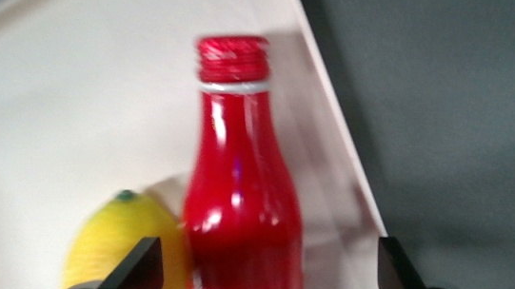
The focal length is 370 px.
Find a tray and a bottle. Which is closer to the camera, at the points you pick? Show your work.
Tray: pixel (89, 96), depth ≈ 21.0 cm
Bottle: pixel (241, 218), depth ≈ 14.6 cm
Comparison: 14.6 < 21.0
Closer to the camera: bottle
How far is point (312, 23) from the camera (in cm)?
17.7
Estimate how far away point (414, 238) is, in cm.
18.7
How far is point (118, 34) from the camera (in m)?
0.198
